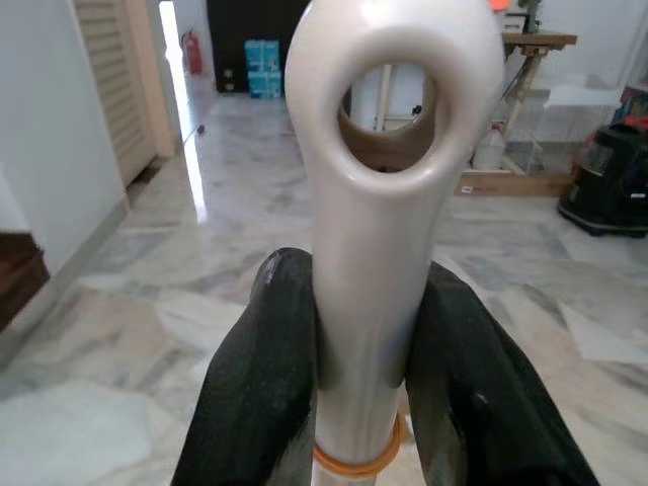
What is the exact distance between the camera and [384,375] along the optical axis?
8.5 centimetres

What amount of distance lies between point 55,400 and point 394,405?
1.14 metres

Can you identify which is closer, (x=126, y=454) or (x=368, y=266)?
(x=368, y=266)

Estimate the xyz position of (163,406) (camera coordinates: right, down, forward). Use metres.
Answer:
(-0.387, 0.387, 0.960)

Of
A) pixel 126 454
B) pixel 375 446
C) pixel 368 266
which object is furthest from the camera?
pixel 126 454

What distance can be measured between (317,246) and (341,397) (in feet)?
0.11

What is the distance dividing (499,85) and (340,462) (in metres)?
0.09

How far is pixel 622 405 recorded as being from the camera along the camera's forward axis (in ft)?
3.23

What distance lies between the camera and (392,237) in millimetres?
64

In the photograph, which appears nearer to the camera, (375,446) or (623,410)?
(375,446)

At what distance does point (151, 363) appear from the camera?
1.06 metres

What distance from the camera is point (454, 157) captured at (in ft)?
0.20

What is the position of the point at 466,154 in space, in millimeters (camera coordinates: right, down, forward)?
(21, -13, 63)

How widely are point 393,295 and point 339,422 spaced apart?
36mm

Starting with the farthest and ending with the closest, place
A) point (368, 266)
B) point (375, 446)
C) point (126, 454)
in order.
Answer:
point (126, 454) > point (375, 446) > point (368, 266)

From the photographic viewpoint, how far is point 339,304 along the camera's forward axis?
0.234 feet

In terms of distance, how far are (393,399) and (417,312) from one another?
26mm

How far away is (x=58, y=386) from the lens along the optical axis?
99.5 cm

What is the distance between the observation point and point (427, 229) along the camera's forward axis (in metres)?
0.07

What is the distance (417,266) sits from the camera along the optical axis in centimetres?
7.1

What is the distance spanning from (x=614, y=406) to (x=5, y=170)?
1.63m

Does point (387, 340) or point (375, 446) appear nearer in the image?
point (387, 340)

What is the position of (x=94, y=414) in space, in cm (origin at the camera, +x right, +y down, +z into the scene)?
(-53.6, 39.7, 93.7)
